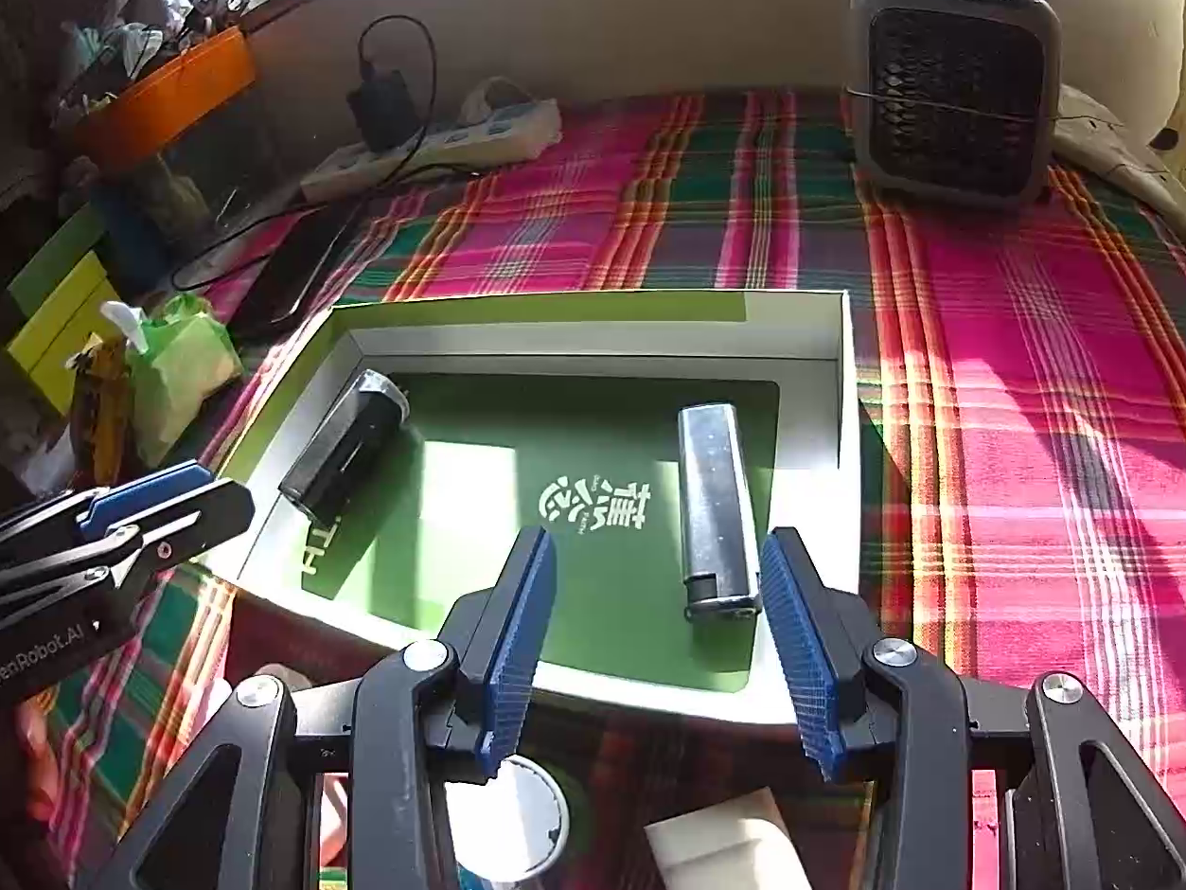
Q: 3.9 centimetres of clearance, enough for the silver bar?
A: Yep.
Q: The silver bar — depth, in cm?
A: About 17.9 centimetres.
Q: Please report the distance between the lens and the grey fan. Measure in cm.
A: About 24.1 centimetres.
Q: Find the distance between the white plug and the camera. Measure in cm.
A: About 10.0 centimetres.
